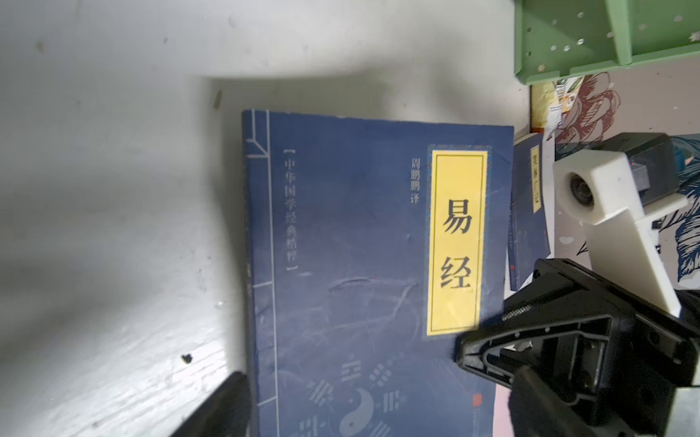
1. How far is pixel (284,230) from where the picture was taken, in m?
0.136 meters
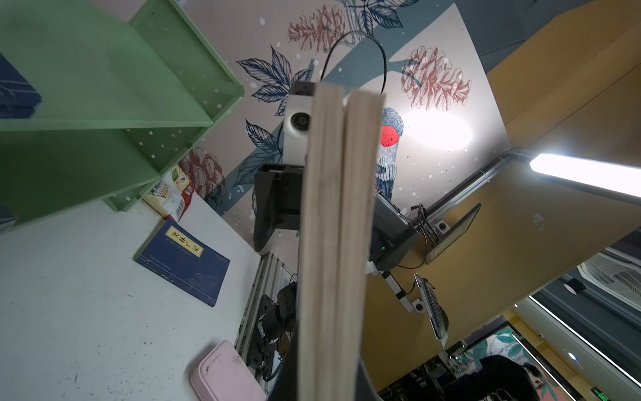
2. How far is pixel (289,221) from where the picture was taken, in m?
0.267 meters
